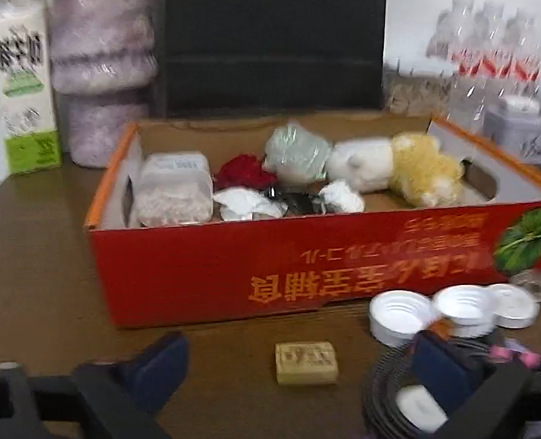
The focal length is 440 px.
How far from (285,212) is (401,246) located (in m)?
0.14

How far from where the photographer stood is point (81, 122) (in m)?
0.49

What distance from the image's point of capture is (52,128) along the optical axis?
50.2cm

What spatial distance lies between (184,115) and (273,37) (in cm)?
13.7

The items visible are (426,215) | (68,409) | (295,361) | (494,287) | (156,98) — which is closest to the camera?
(68,409)

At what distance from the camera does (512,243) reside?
278 mm

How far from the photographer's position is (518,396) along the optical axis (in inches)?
2.95

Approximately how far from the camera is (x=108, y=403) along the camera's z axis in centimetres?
7.8

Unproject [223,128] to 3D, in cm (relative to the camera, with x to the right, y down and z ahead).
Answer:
(-4.8, -9.2, 43.7)

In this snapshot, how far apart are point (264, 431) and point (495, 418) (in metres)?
0.15

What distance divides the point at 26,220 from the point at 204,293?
255mm

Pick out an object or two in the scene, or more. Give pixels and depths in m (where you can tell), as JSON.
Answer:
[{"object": "coiled black cable", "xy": [383, 400]}, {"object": "tan block", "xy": [307, 364], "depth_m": 0.223}, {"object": "milk carton", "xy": [24, 81], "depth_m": 0.463}, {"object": "red cardboard box", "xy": [305, 265], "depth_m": 0.252}, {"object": "black paper bag", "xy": [276, 4], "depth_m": 0.455}]

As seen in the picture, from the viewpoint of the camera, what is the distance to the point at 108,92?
1.528 feet

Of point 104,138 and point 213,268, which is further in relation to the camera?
point 104,138

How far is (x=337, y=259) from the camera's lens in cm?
25.4

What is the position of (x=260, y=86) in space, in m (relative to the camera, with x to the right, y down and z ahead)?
(-0.013, -0.154, 0.498)

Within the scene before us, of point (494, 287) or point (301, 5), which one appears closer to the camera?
point (494, 287)

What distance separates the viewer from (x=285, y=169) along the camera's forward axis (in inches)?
16.21
